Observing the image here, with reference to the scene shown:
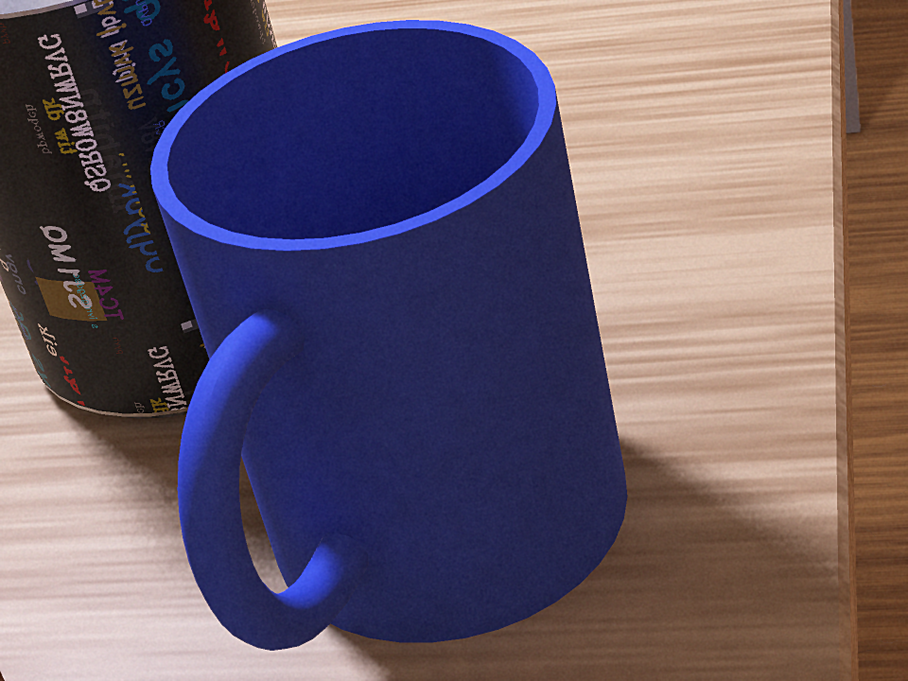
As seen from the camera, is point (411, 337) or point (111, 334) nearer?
point (411, 337)

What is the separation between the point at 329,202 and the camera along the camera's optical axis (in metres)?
0.41

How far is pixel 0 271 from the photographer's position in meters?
0.45

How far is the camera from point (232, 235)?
34.2 cm

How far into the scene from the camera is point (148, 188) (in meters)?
0.42

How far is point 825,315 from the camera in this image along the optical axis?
1.459 ft

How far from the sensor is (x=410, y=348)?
347 millimetres

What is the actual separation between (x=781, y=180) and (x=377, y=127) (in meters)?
0.13

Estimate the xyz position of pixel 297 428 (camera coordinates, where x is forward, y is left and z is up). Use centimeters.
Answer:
(36.3, 2.8, -1.6)

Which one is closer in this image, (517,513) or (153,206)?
(517,513)

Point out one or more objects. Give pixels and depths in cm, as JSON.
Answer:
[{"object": "mug", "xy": [389, 339], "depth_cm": 34.5}]

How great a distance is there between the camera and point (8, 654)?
409 millimetres

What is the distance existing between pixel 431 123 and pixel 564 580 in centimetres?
9.2

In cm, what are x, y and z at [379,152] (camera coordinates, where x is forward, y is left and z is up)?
(40.5, 1.5, 3.7)

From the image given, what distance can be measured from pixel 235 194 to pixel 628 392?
0.10m

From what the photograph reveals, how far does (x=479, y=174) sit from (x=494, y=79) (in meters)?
0.03

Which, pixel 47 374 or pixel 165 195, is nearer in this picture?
pixel 165 195

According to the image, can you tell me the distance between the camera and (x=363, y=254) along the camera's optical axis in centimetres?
33.4
